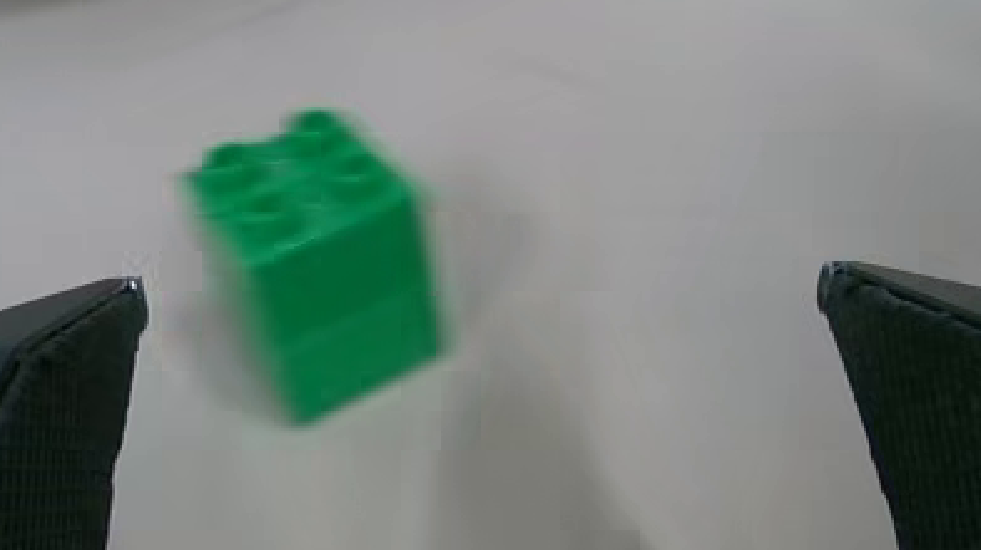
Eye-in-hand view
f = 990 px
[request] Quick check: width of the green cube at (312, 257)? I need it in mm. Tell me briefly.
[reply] In reality, the green cube at (312, 257) is 32 mm wide.
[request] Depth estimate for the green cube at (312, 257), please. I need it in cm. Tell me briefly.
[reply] The green cube at (312, 257) appears at a camera distance of 15.5 cm.
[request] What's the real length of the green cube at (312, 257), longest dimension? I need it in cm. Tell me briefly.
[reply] At full length, the green cube at (312, 257) measures close to 4.8 cm.
